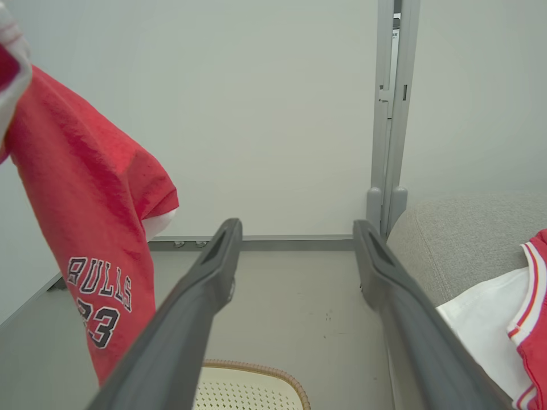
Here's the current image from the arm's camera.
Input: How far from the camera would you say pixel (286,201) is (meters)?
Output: 0.859 meters
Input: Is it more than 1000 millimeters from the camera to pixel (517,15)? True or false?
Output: false
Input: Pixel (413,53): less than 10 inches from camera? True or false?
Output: false
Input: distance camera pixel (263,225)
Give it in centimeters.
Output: 91.7 centimeters
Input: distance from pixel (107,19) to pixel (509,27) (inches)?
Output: 36.1 inches
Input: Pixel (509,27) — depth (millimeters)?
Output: 565 millimeters
